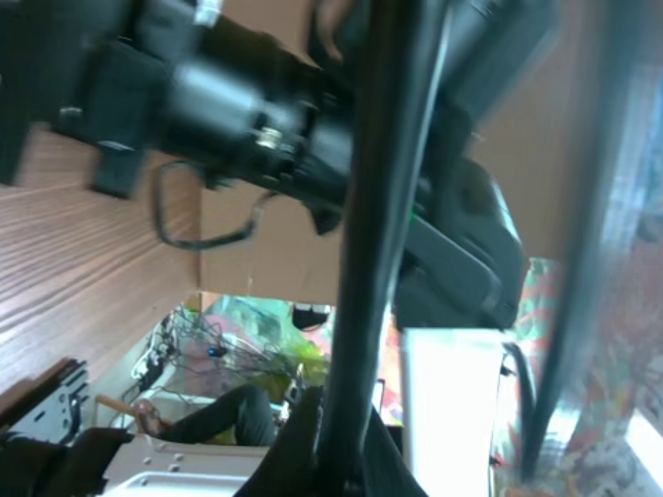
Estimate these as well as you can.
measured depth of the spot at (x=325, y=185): 7 in
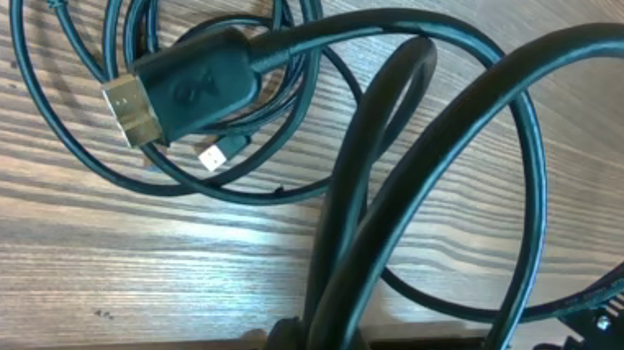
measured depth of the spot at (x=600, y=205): 23 in
